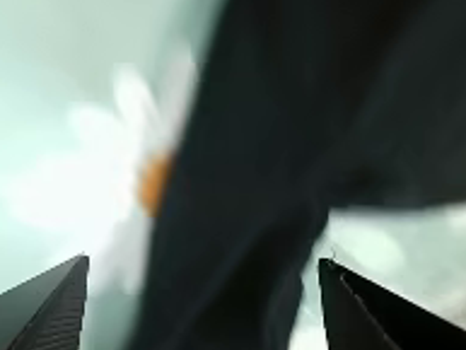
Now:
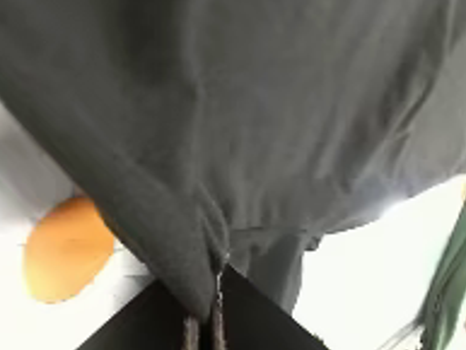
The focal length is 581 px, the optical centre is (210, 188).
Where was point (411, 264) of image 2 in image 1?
out of view
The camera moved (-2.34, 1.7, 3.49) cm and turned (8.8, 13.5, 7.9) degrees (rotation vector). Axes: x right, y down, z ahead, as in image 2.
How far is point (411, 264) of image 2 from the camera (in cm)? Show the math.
Same point in image 1: out of view, so can't triangulate
Depth by eye ≈ 59.4 cm
